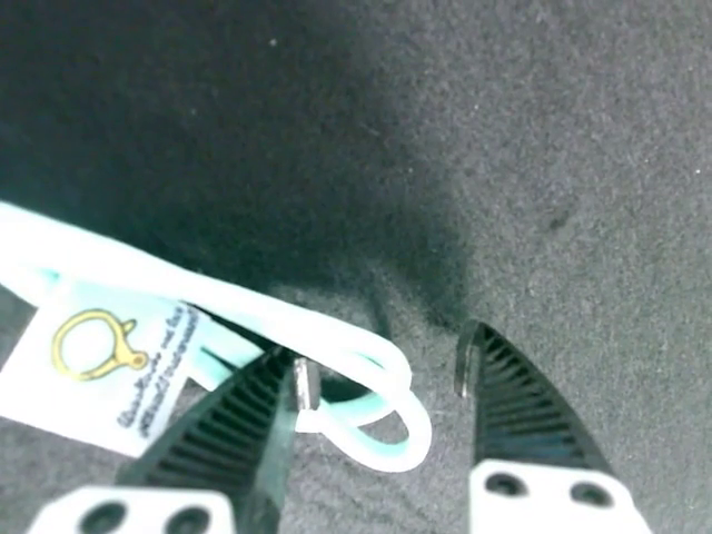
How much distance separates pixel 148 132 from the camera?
11.1 centimetres

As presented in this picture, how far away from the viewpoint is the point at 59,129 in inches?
4.22

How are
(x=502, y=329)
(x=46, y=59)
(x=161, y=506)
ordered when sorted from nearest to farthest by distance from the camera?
(x=161, y=506)
(x=46, y=59)
(x=502, y=329)

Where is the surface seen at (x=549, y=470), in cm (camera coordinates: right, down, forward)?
(2.9, 3.3, 8.1)

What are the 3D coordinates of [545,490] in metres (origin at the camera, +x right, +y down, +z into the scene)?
(0.027, 0.034, 0.078)

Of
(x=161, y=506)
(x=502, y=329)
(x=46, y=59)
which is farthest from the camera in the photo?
(x=502, y=329)

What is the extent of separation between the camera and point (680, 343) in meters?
0.156

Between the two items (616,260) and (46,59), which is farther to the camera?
(616,260)

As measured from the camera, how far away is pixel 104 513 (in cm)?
7.5

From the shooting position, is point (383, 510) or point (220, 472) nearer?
point (220, 472)

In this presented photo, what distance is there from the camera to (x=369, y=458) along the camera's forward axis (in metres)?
0.138

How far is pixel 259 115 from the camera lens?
0.373ft

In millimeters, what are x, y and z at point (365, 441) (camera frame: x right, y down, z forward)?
(0, 48, 139)

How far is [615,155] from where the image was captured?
133 mm

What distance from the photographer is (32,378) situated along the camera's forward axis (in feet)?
0.336

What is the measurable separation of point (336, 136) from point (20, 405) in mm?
88

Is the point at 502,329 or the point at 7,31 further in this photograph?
the point at 502,329

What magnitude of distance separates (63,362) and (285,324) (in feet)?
0.152

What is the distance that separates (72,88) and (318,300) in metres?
0.072

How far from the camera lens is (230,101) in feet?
0.367

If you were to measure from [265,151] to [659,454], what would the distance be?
0.525 feet

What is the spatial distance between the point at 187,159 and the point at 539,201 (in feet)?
0.288

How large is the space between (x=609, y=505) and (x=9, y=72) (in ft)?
0.444
